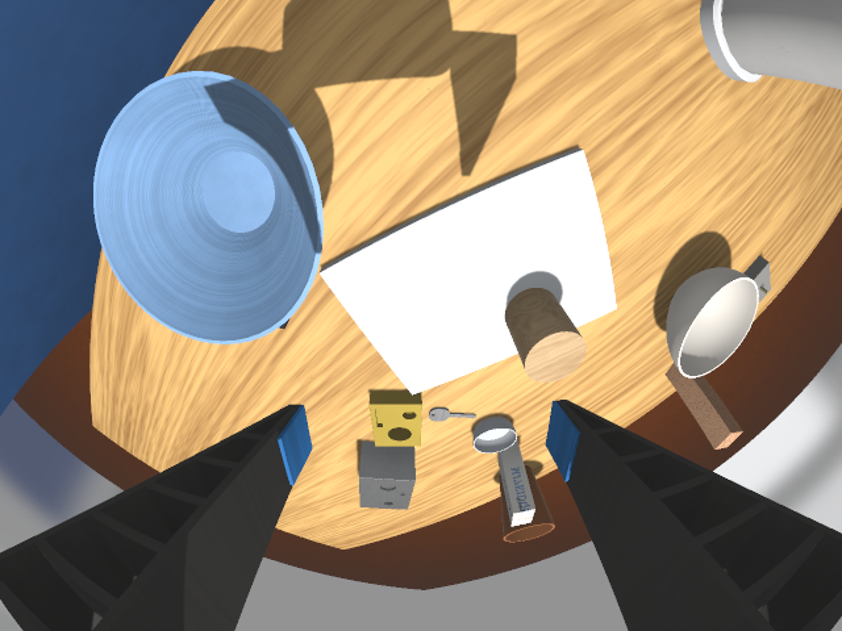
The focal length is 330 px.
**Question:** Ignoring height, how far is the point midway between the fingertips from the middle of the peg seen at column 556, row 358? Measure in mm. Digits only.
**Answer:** 117

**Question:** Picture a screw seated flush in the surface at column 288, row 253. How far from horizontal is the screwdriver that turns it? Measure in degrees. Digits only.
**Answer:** 36

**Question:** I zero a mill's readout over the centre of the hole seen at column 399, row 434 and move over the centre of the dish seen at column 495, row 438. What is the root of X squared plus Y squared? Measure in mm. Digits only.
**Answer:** 113

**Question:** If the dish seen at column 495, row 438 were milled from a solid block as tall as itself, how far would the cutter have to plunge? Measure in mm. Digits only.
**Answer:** 17

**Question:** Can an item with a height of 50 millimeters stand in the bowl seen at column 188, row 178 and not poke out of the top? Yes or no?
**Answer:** Yes.

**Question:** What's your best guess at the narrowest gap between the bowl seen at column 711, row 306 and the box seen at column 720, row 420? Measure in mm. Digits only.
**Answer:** 38

